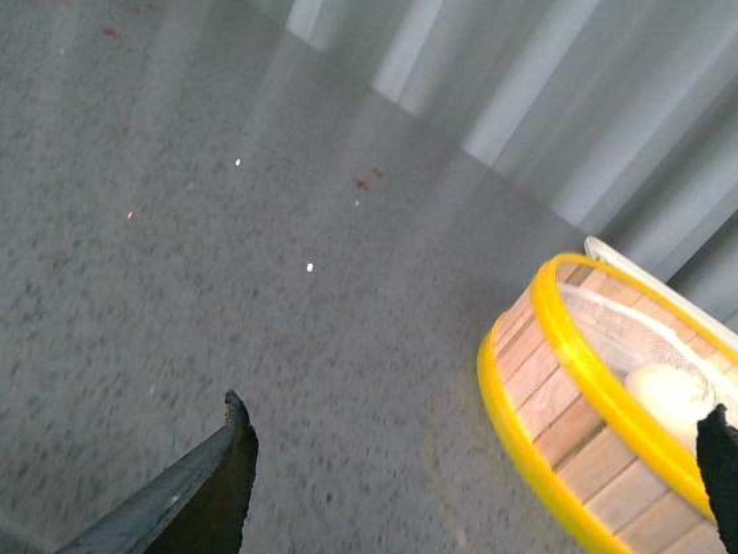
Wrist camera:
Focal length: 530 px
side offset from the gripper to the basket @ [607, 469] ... right 2.8 in
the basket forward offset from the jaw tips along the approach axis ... 3.5 in
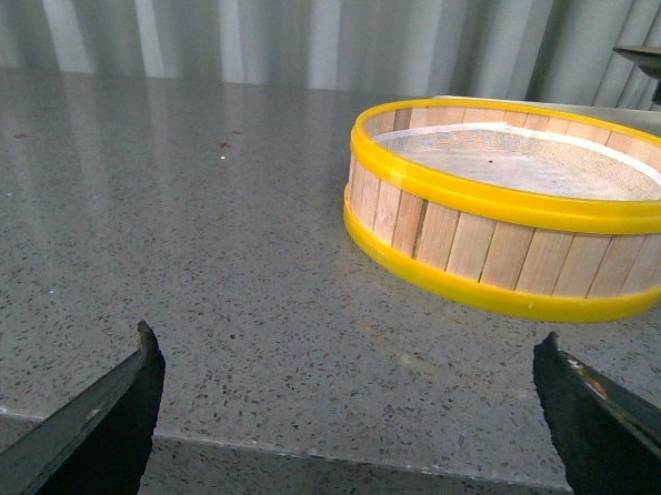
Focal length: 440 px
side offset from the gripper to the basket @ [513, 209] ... right 3.4 in
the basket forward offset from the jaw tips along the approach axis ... 4.4 in
